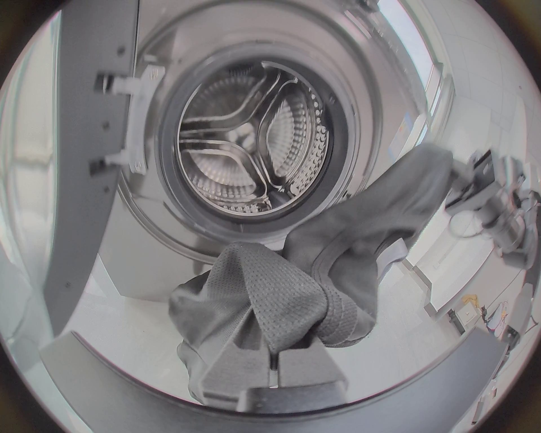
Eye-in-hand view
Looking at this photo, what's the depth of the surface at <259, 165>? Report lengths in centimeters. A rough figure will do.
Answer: Around 51 cm.
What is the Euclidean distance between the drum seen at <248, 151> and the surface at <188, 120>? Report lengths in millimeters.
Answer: Around 217 mm.
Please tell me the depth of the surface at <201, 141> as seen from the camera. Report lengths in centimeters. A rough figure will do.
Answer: Around 40 cm.
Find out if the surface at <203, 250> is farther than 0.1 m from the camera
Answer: Yes.
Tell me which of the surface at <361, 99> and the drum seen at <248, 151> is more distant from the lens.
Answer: The drum seen at <248, 151>.
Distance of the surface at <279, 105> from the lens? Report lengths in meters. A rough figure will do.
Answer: Around 0.40 m.
